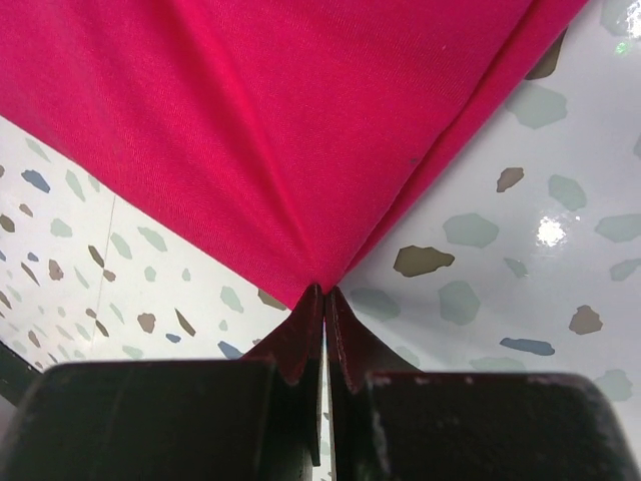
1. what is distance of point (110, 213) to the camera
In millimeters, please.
189 mm
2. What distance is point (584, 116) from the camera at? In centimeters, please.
9.3 cm
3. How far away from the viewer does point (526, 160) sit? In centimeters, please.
10.3 cm
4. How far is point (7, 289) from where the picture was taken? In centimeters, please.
28.7 cm
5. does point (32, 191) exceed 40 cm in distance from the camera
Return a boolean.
false
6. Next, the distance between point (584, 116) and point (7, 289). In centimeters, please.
36.1 cm
